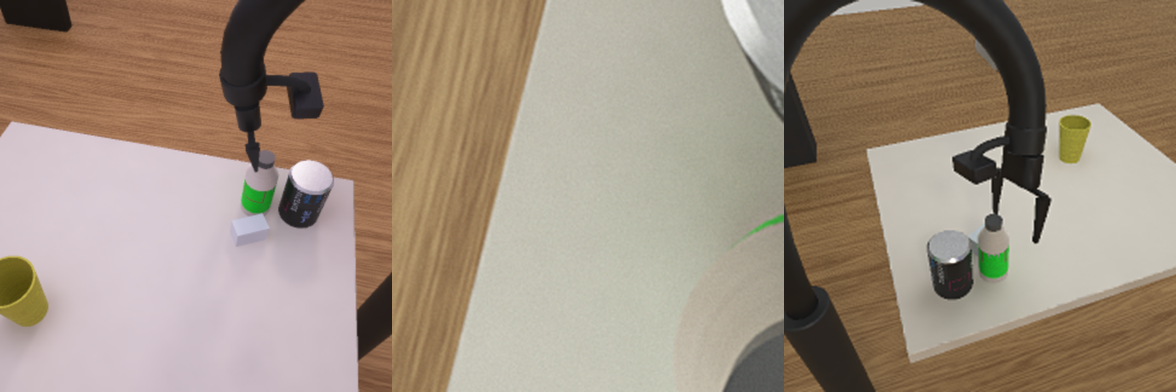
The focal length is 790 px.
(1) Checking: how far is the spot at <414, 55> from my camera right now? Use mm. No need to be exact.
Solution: About 996 millimetres.
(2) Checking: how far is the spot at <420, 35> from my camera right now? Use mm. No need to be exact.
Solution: About 993 millimetres.
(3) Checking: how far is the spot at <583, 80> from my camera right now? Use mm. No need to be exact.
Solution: About 257 millimetres.
